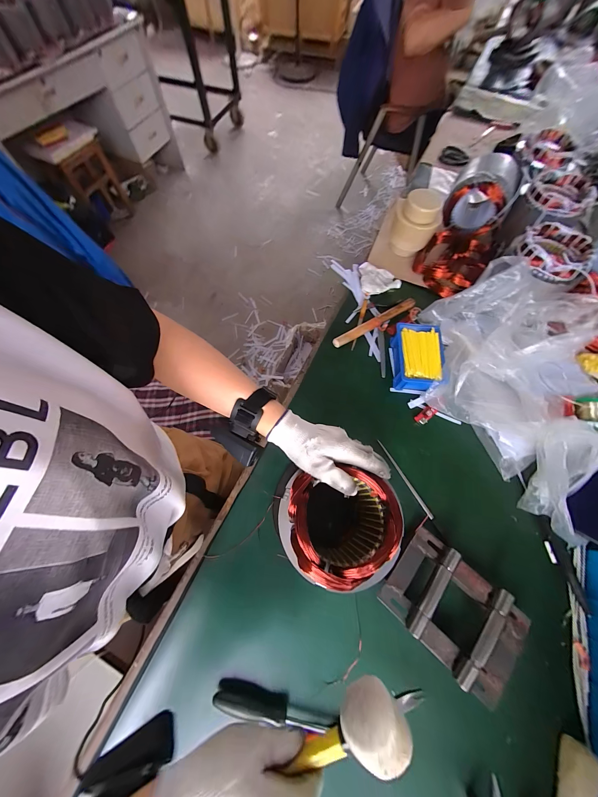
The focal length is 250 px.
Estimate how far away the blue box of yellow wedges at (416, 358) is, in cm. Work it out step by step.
Edges: (416, 323), (416, 393)
Real size ≈ 15.3 cm
Apparent size = 393 - 323 = 70 px
Distance = focal length * real size / apparent size = 250 * 15.3 / 70 = 54.6 cm
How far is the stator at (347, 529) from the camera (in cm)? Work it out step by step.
Edges: (275, 528), (404, 528)
Real size ≈ 18.7 cm
Apparent size = 404 - 275 = 129 px
Distance = focal length * real size / apparent size = 250 * 18.7 / 129 = 36.2 cm
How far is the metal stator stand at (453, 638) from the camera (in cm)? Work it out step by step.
Edges: (392, 569), (515, 667)
Real size ≈ 24.3 cm
Apparent size = sqrt((515 - 392)^2 + (667 - 569)^2) = 157 px
Distance = focal length * real size / apparent size = 250 * 24.3 / 157 = 38.7 cm
